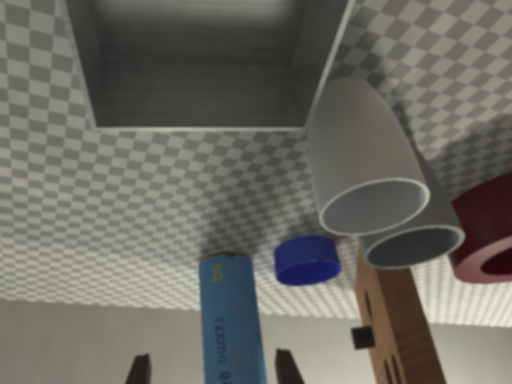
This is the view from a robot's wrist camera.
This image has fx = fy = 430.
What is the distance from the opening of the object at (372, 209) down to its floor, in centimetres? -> 6.8cm
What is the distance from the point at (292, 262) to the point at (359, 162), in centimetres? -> 19.2cm
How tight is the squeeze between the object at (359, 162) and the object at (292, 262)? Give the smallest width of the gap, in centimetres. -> 13.5cm
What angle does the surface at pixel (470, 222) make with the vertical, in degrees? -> 0°
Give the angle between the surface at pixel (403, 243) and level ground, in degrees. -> 88°
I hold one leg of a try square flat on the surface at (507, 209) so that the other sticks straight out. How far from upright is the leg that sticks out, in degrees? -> 90°
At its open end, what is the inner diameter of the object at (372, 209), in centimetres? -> 4.8cm
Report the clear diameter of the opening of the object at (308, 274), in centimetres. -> 5.9cm
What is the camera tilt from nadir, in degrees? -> 56°
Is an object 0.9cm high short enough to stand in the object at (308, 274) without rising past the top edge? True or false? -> True
